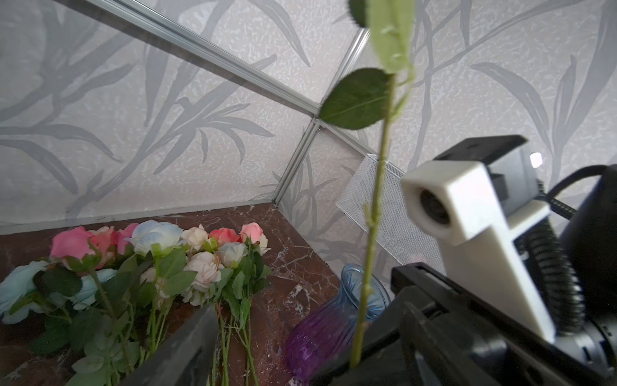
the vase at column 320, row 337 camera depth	15.5 inches.
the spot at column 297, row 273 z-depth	25.3 inches.
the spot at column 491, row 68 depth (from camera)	21.7 inches.
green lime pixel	Can't see any green lime.
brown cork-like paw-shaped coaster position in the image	No brown cork-like paw-shaped coaster visible.
